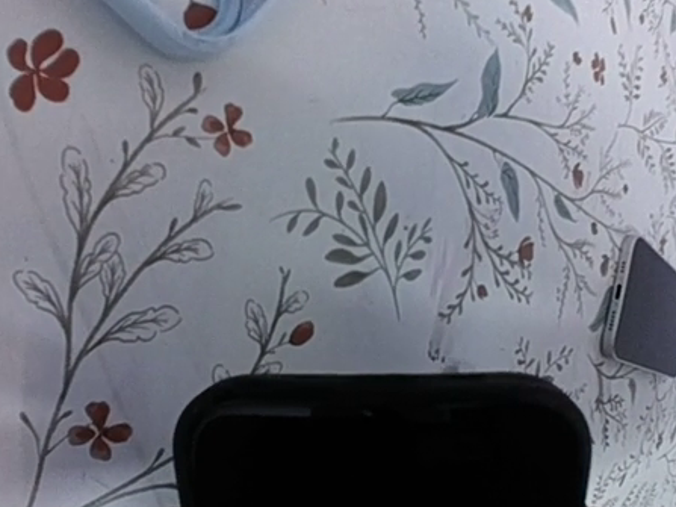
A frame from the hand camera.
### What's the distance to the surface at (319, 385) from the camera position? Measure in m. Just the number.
0.086

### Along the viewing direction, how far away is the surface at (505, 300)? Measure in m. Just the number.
0.188

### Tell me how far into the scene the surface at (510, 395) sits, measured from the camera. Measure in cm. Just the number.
8.3

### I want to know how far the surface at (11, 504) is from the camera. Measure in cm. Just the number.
9.1

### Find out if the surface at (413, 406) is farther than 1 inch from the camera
Yes

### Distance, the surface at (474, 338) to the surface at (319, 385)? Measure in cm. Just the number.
10.7

